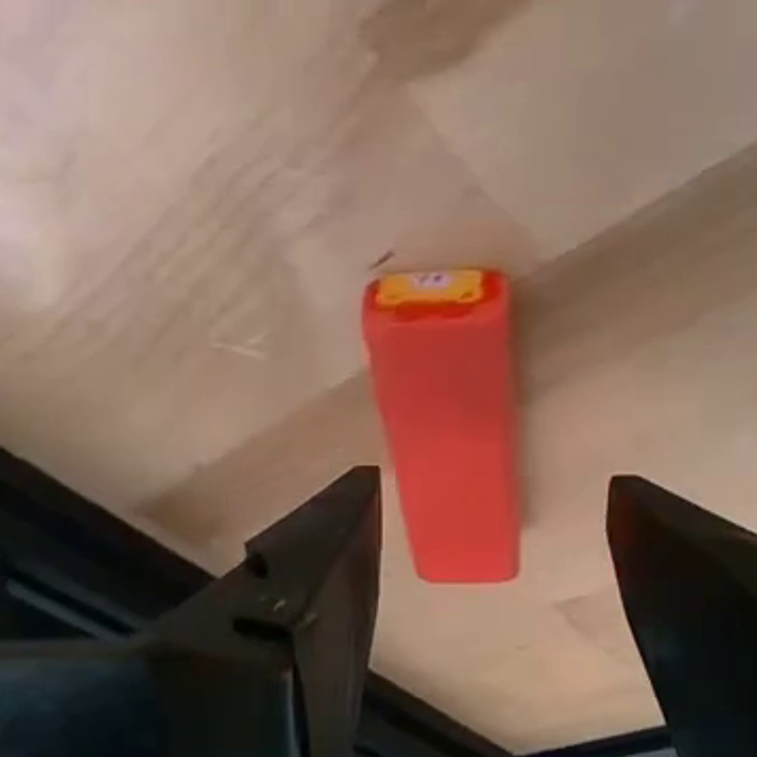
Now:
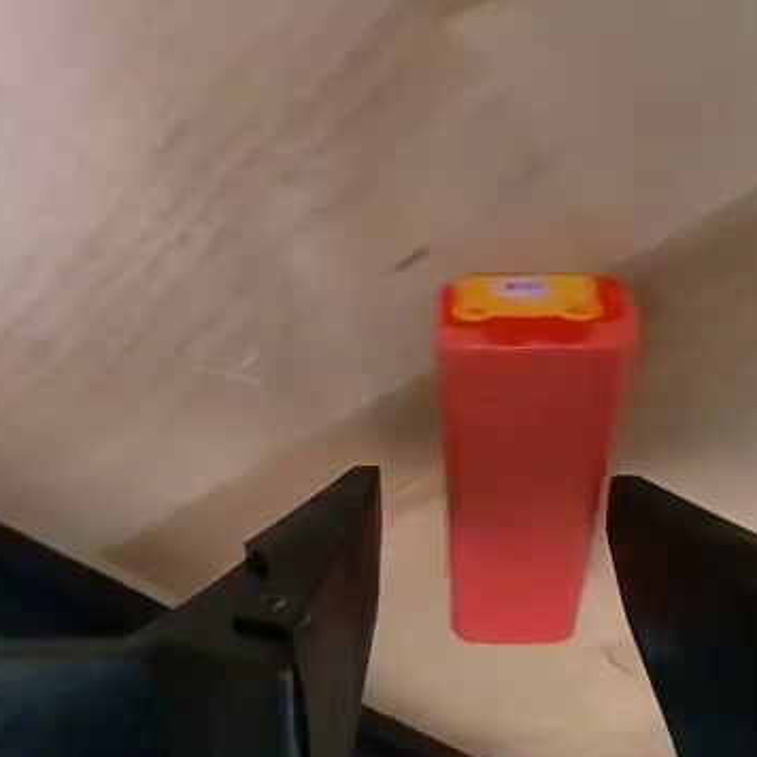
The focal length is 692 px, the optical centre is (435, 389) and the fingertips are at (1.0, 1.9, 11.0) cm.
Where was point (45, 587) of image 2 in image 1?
[87, 533]
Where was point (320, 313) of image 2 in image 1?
[312, 301]
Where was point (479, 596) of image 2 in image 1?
[432, 541]
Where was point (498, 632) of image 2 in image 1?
[453, 573]
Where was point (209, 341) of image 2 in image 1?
[227, 322]
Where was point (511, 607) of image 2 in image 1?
[461, 550]
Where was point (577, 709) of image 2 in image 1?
[532, 653]
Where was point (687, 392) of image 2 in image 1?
[590, 369]
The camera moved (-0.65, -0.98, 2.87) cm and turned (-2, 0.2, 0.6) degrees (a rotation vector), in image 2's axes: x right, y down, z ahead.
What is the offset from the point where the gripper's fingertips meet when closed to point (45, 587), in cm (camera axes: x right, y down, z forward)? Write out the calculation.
In image 1: (87, 533)
Lens distortion: small
Corrected for the turn = (87, 533) rotated by (2, -0.2, -0.6) degrees = (88, 512)
Parallax in y = 512 − 587 = -75 px
Pixels from centre = 512 − 389 = 123 px
Depth = (focal length × move down − pixels from centre × move ahead) ÷ parallax = (692 × (-0.98) − 123 × 2.87) ÷ (-75) = (-678.16 − 353.01) ÷ (-75) = -1031.17 ÷ (-75) = 13.7 cm
Right of the camera = (x − centre x) × depth ÷ focal length = (45 − 435) × 13.7 ÷ 692 = -7.7 cm
Down from the camera = (y − centre y) × depth ÷ focal length = (587 − 389) × 13.7 ÷ 692 = 3.9 cm
Offset = (right, down, depth) − fingertips = (-7.7, 3.9, 13.7) − (1.0, 1.9, 11.0) = (-8.7, 2.0, 2.7) cm
Between the fingers? no
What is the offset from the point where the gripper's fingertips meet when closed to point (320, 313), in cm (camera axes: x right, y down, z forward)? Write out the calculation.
In image 1: (312, 301)
Lens distortion: small
Corrected for the turn = (312, 301) rotated by (2, -0.2, -0.6) degrees = (308, 278)
Parallax in y = 278 − 313 = -35 px
Pixels from centre = 278 − 389 = -111 px
Depth = (focal length × move down − pixels from centre × move ahead) ÷ parallax = (692 × (-0.98) − (-111) × 2.87) ÷ (-35) = (-678.16 − (-318.57)) ÷ (-35) = -359.59 ÷ (-35) = 10.3 cm
Right of the camera = (x − centre x) × depth ÷ focal length = (320 − 435) × 10.3 ÷ 692 = -1.7 cm
Down from the camera = (y − centre y) × depth ÷ focal length = (313 − 389) × 10.3 ÷ 692 = -1.1 cm
Offset = (right, down, depth) − fingertips = (-1.7, -1.1, 10.3) − (1.0, 1.9, 11.0) = (-2.7, -3.0, -0.7) cm
Between the fingers? no
